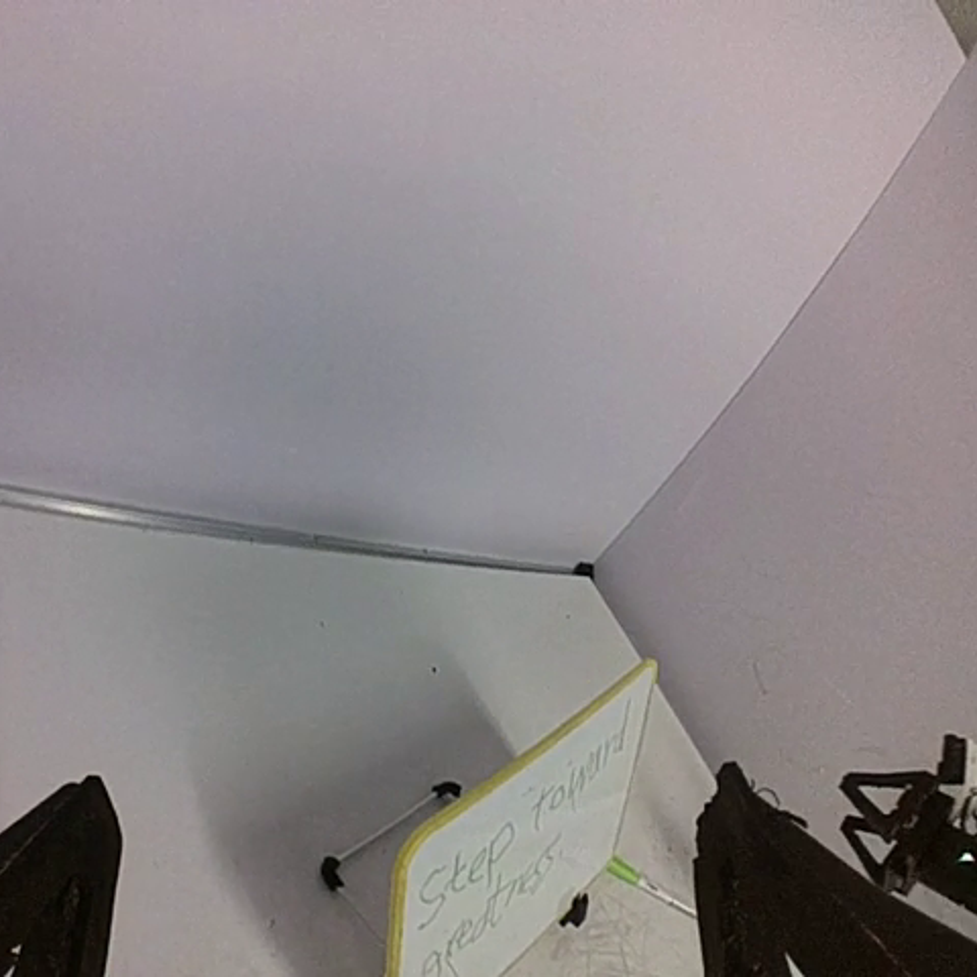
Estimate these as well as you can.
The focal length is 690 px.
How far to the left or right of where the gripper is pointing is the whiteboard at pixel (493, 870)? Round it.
right: 5 cm
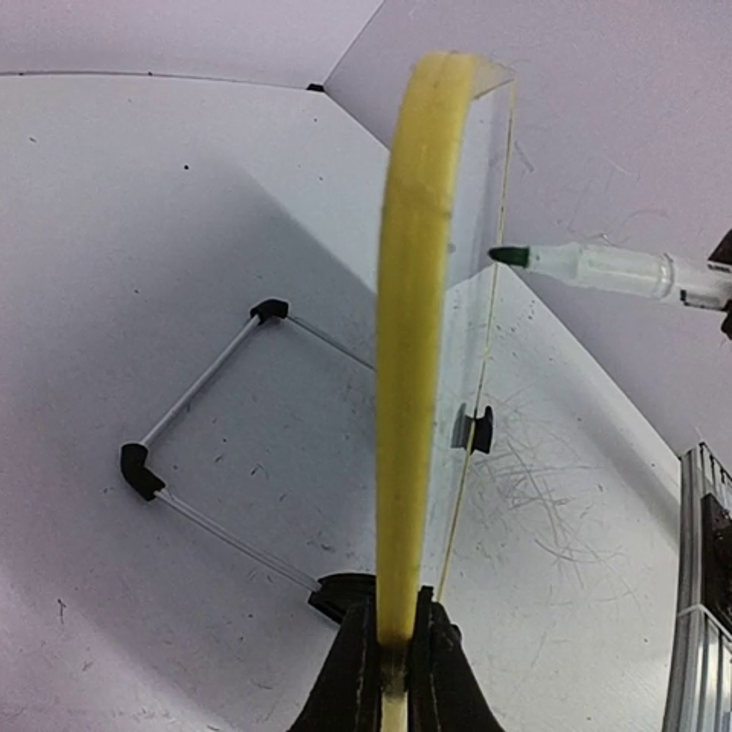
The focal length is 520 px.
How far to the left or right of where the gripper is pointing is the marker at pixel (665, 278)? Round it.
right: 5 cm
